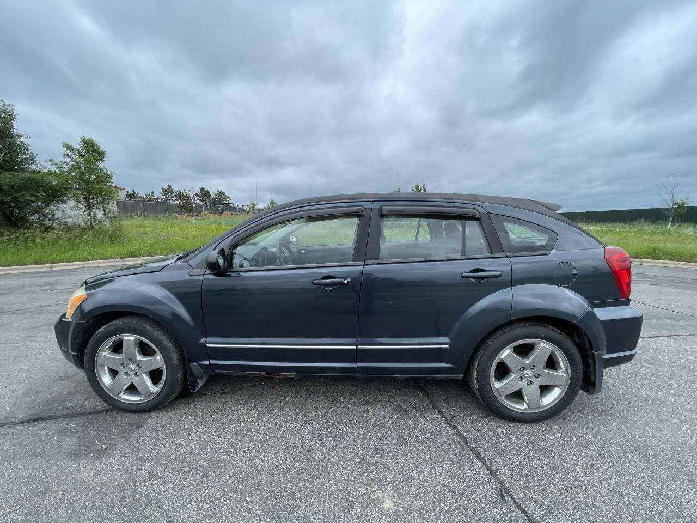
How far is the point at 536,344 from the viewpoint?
7.29ft

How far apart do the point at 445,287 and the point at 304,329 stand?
3.53 ft

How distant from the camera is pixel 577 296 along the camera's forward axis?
2180 millimetres

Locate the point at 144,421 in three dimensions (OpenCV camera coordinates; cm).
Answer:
(-155, 121, 232)

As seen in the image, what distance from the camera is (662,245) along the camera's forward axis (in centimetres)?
1170

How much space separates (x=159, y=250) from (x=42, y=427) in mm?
10906

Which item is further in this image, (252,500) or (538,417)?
(538,417)

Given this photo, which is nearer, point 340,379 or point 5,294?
point 340,379

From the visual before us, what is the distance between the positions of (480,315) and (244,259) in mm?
1837

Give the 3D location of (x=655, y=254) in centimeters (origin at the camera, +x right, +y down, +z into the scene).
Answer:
(1088, -24, 1087)

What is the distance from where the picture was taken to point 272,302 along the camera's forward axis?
90.1 inches

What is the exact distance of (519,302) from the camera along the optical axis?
214 cm

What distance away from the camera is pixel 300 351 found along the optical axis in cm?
232

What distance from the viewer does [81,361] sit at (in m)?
2.52

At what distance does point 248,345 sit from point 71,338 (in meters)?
1.46

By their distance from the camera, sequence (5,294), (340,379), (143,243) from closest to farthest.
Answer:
(340,379) < (5,294) < (143,243)

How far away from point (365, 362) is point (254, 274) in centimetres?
107

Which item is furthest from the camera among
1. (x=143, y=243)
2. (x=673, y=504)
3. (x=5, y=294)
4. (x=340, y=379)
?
(x=143, y=243)

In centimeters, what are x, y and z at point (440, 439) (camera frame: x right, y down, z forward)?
(63, 123, 211)

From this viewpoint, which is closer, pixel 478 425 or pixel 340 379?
pixel 478 425

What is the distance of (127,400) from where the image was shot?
95.5 inches

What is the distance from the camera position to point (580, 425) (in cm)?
225

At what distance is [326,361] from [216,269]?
3.52ft
